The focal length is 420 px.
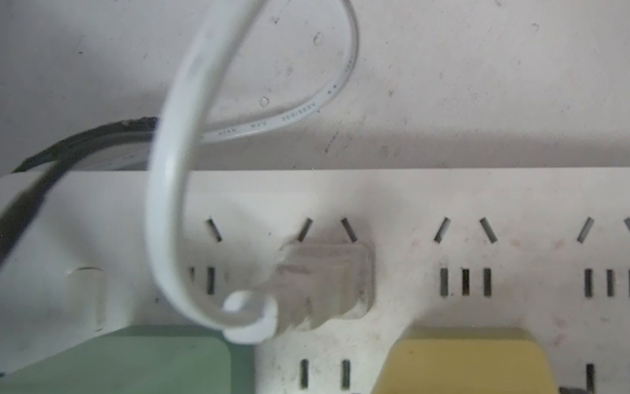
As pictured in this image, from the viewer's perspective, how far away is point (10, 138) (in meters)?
0.200

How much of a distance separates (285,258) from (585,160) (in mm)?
107

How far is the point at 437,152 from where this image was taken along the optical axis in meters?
0.147

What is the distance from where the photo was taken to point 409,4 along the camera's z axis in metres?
0.149

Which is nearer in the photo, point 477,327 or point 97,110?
point 477,327

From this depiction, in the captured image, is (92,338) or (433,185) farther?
(92,338)

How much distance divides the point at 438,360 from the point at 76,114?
0.167 m

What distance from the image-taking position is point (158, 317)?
0.154 metres

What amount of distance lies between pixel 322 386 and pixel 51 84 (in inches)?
6.15

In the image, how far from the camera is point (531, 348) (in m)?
0.104

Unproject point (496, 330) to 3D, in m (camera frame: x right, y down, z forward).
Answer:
(0.055, 0.038, 0.120)

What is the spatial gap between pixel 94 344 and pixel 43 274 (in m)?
0.041

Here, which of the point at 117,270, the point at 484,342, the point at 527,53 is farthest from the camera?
the point at 117,270

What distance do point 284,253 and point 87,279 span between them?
0.235 ft

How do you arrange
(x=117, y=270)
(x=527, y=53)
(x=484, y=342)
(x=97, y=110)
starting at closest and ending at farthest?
1. (x=484, y=342)
2. (x=527, y=53)
3. (x=117, y=270)
4. (x=97, y=110)

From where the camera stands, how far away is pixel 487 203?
0.393ft

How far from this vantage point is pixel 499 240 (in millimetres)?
119

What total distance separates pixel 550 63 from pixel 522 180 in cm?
5.0

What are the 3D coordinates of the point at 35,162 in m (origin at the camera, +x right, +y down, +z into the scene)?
(-0.105, -0.014, 0.193)

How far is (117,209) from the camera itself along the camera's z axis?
0.522 feet

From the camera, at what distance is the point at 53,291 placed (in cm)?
16.6

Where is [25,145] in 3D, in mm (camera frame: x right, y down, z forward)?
(-112, -21, 198)
